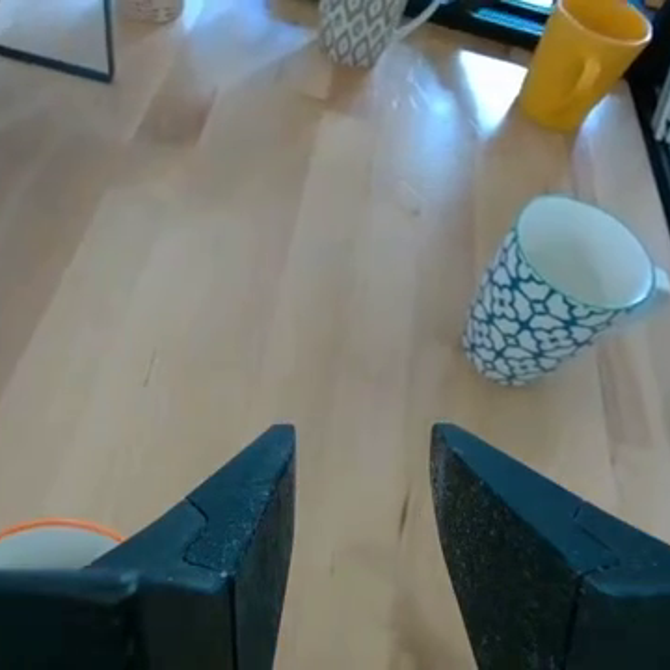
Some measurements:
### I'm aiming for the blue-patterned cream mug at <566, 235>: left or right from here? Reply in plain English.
To bring the tool in line with the blue-patterned cream mug at <566, 235>, nudge it right.

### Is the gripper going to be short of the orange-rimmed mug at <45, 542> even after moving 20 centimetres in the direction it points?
No

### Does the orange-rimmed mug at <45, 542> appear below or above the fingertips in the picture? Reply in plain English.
The orange-rimmed mug at <45, 542> appears below the fingertips in the picture.

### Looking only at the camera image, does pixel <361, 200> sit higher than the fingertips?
Yes.

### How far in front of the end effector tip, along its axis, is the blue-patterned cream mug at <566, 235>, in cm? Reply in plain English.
Measured along the approach axis, the fingertips are short of the blue-patterned cream mug at <566, 235> by 27.5 centimetres.

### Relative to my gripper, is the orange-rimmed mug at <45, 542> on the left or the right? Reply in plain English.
In this image, the orange-rimmed mug at <45, 542> sits on the gripper's left.

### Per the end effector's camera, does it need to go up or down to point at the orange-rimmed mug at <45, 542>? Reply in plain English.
In this camera frame, the fingers aim at the orange-rimmed mug at <45, 542> once they move down.

